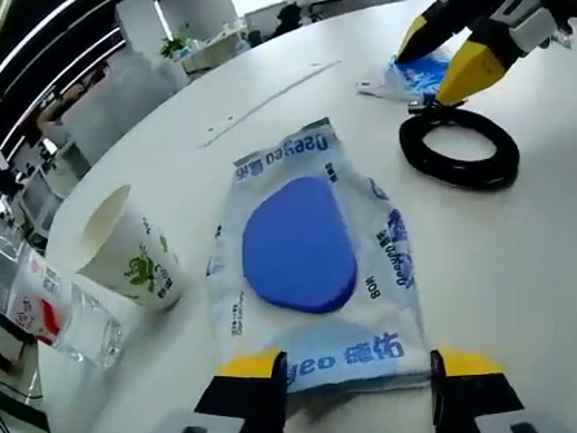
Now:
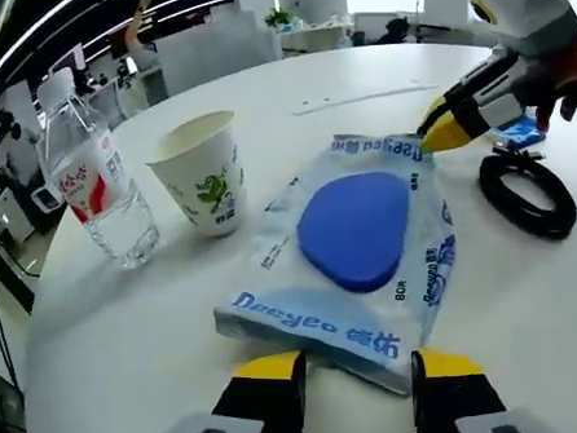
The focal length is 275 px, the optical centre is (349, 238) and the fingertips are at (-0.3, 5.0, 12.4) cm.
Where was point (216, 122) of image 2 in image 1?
[118, 203]
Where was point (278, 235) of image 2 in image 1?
[231, 294]
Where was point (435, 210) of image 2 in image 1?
[364, 191]
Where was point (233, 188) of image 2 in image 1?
[160, 259]
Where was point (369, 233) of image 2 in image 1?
[314, 247]
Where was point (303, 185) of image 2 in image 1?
[228, 231]
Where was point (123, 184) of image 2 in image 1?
[66, 296]
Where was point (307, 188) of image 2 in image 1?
[233, 232]
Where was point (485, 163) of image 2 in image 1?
[404, 129]
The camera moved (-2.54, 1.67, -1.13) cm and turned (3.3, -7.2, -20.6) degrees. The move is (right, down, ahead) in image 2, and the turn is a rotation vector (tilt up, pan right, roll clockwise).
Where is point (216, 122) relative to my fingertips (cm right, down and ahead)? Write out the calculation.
In image 1: (118, 203)
Lens distortion: too large to triangulate
Depth ≈ 18.6 cm
Right of the camera ≈ -10.6 cm
Down from the camera ≈ -9.3 cm
Offset = (right, down, depth) - fingertips = (-10.6, -9.3, 18.6) - (-0.3, 5.0, 12.4) = (-10.3, -14.3, 6.2) cm
Would closing now pinch that exact spot? no
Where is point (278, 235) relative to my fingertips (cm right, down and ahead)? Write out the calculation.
In image 1: (231, 294)
Lens distortion: too large to triangulate
Depth ≈ 18.5 cm
Right of the camera = (x - centre x) · depth / focal length = (278 - 349) · 18.5 / 275 = -4.8 cm
Down from the camera = (y - centre y) · depth / focal length = (235 - 238) · 18.5 / 275 = -0.2 cm
Offset = (right, down, depth) - fingertips = (-4.8, -0.2, 18.5) - (-0.3, 5.0, 12.4) = (-4.5, -5.2, 6.1) cm
Would closing now pinch that exact spot? no
